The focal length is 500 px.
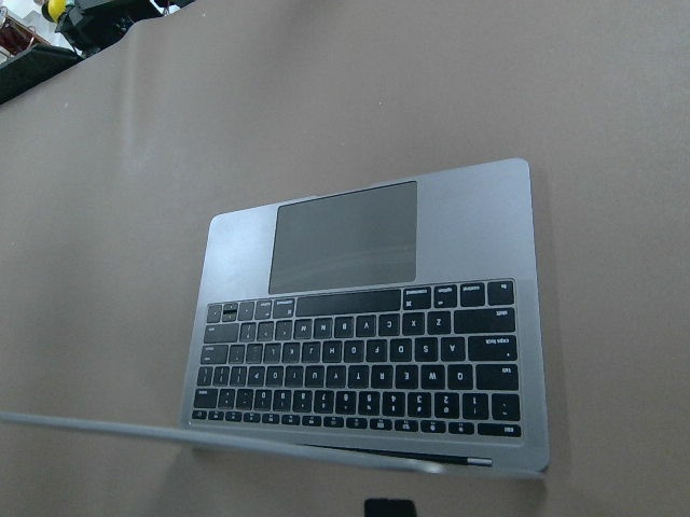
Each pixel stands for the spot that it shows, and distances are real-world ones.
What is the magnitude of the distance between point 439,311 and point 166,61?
51.4cm

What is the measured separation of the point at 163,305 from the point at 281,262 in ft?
0.500

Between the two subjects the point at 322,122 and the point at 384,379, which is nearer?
the point at 384,379

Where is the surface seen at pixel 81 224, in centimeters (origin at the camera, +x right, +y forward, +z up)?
(-33.2, 62.3, 4.1)

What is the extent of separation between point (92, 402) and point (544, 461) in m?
0.436

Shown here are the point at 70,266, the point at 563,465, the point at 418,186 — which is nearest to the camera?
the point at 563,465

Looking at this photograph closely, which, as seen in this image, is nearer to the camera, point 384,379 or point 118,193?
point 384,379

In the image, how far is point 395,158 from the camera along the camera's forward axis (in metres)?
0.426

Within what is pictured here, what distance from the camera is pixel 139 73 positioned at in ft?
2.204

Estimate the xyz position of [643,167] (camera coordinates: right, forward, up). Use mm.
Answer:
(196, 328, 59)

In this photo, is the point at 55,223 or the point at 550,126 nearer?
the point at 550,126

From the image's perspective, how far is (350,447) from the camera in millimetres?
354

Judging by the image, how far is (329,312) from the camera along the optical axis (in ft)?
1.297

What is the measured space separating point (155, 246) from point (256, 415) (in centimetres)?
23.9

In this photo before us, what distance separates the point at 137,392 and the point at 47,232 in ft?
1.005

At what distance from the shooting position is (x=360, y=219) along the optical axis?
0.411 metres

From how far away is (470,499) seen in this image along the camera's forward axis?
12.36 inches

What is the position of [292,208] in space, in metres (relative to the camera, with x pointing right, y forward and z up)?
(-0.049, 0.451, 0.044)

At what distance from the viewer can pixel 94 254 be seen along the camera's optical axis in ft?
1.935

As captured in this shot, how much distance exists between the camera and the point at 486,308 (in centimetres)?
33.8

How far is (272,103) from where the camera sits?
0.523 metres

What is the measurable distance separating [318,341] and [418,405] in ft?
0.313

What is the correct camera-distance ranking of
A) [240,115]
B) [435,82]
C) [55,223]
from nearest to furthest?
[435,82], [240,115], [55,223]
